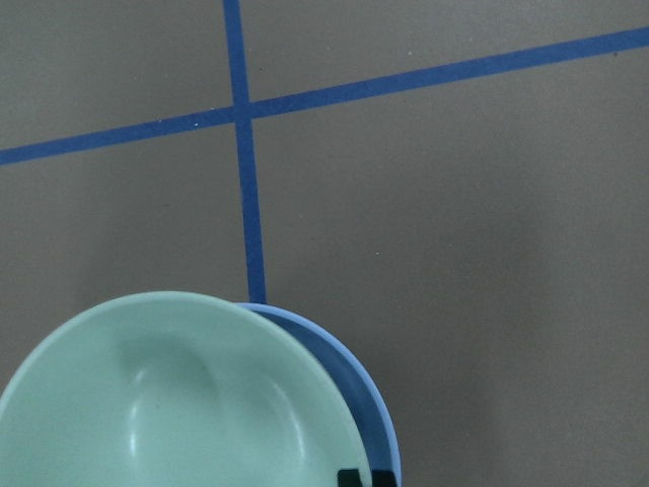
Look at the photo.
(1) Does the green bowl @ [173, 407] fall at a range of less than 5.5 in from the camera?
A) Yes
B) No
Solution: B
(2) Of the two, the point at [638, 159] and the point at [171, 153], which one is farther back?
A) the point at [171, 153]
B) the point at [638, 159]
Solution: A
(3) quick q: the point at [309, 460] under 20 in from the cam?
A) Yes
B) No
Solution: A
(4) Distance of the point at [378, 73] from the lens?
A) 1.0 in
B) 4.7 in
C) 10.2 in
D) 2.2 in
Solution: C
